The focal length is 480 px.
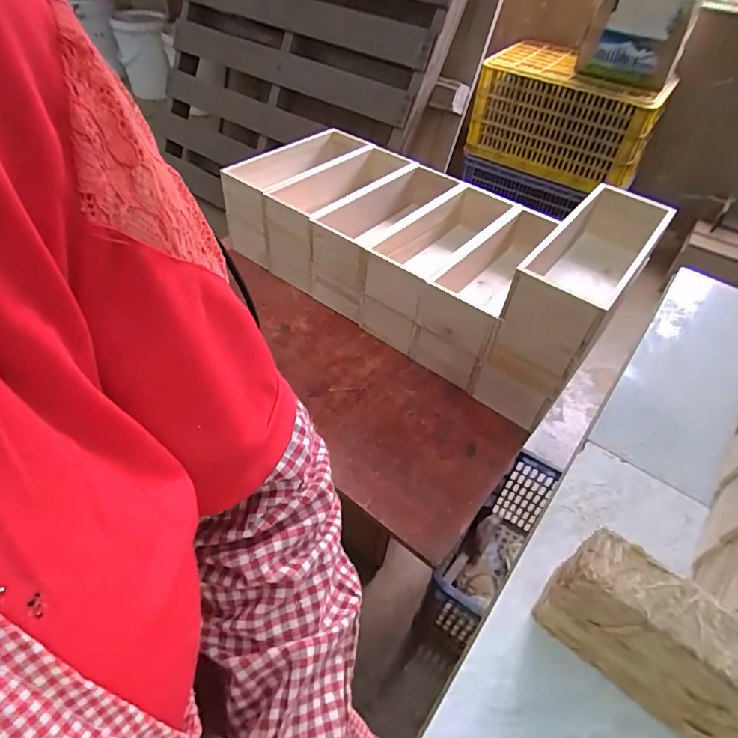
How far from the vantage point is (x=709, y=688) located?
27.3cm

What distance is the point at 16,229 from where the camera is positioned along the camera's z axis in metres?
0.133

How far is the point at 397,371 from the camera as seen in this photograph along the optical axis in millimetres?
855

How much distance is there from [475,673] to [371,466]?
40.0 cm

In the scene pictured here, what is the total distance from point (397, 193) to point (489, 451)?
0.633 m

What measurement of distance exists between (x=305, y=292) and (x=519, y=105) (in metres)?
1.241

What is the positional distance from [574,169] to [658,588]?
170.8cm

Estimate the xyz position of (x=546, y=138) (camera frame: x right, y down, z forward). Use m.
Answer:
(0.633, -0.823, 1.701)

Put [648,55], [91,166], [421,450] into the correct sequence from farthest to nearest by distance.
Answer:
1. [648,55]
2. [421,450]
3. [91,166]

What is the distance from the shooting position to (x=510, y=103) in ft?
5.604

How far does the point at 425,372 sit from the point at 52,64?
76.5 centimetres

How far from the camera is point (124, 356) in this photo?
0.605 feet

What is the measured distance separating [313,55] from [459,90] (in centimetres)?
56.5

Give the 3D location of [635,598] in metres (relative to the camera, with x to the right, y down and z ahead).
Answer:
(0.159, 0.137, 0.284)

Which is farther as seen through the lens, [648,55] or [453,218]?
[648,55]

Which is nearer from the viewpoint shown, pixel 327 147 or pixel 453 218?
pixel 453 218

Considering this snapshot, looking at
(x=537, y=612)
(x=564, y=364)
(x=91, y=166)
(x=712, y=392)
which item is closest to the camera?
(x=91, y=166)

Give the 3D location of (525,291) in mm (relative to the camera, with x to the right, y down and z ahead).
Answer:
(210, -104, 637)

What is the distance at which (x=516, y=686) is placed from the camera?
1.105ft

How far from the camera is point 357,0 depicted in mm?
1499

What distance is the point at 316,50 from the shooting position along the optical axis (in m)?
1.679

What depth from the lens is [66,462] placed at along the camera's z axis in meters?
0.151

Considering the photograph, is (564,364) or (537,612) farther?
(564,364)
